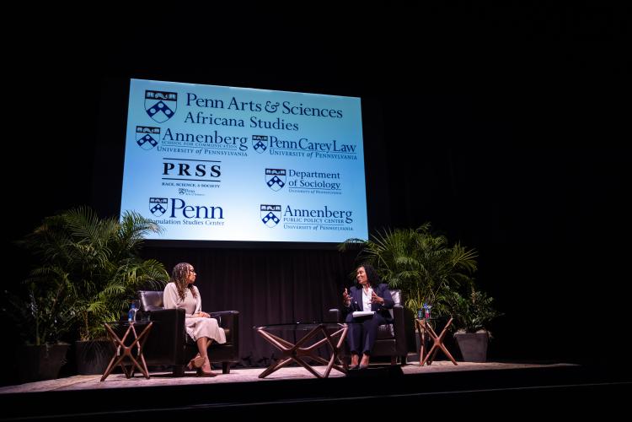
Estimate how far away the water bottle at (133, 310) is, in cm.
406.6
